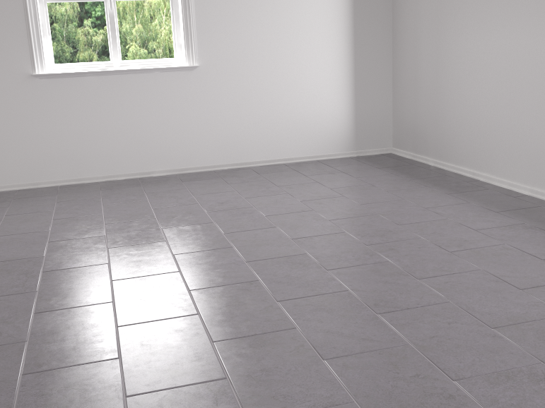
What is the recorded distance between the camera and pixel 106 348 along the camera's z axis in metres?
2.11

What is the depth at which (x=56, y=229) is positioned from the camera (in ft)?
11.9

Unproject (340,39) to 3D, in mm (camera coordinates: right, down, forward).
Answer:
(571, -1388, 5267)

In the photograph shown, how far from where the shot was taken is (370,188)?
428 cm

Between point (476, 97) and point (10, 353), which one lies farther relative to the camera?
point (476, 97)

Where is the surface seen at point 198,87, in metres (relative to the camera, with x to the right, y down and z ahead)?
(-0.60, -0.93, 5.02)

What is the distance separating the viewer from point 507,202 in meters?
3.73

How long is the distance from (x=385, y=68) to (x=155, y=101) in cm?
200

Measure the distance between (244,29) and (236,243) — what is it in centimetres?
244

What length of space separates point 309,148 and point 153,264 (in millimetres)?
2727

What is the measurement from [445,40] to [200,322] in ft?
10.6

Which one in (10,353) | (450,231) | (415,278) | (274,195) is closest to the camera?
(10,353)

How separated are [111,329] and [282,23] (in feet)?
11.5

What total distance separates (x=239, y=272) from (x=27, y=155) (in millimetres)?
2717

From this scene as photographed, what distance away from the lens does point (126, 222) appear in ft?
12.1

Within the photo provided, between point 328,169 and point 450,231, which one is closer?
point 450,231

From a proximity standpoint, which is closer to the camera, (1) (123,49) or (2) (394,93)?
(1) (123,49)

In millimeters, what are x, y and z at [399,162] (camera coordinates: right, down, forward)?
(1045, -348, 5177)

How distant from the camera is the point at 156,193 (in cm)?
443

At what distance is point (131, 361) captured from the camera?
6.61 ft

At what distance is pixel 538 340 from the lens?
6.63 feet

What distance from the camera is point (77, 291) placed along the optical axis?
8.67 ft

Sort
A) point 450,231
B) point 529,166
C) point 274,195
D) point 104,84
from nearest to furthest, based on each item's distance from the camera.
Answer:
1. point 450,231
2. point 529,166
3. point 274,195
4. point 104,84
